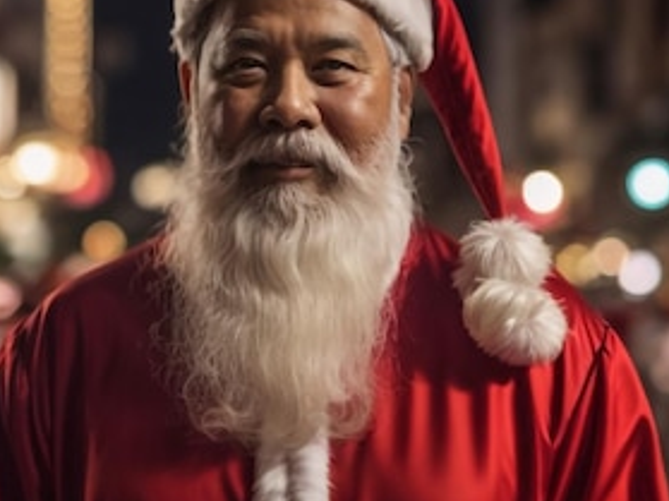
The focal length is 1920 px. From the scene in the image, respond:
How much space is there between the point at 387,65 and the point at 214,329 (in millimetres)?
469

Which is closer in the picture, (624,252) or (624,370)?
(624,370)

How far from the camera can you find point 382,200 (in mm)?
2866

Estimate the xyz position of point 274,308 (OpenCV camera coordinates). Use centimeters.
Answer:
(-9, 8, 282)

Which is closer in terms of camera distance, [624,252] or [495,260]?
[495,260]

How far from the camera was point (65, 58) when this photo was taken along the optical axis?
65443mm

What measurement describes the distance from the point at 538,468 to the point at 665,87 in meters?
55.4

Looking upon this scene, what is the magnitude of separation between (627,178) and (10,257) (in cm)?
1969

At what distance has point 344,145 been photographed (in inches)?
109

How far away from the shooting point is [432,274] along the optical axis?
2920mm

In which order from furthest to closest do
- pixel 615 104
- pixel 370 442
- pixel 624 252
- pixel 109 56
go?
1. pixel 615 104
2. pixel 109 56
3. pixel 624 252
4. pixel 370 442

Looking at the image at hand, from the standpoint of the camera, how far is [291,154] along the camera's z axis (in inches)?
108

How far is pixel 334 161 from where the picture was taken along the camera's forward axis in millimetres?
2742

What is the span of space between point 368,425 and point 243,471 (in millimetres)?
188

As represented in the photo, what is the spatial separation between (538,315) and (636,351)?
14483 millimetres

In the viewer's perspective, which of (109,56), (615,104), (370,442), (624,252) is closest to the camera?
(370,442)

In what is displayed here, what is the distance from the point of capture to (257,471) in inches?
105

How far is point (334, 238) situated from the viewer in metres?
2.79

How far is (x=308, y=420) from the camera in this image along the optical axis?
2693mm

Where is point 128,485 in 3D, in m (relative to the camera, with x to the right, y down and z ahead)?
(-0.29, 0.33, 2.66)

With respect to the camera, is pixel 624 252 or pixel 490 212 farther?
pixel 624 252

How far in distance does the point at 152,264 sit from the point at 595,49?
7281cm

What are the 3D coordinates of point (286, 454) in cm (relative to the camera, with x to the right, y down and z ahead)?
(-7, 28, 267)
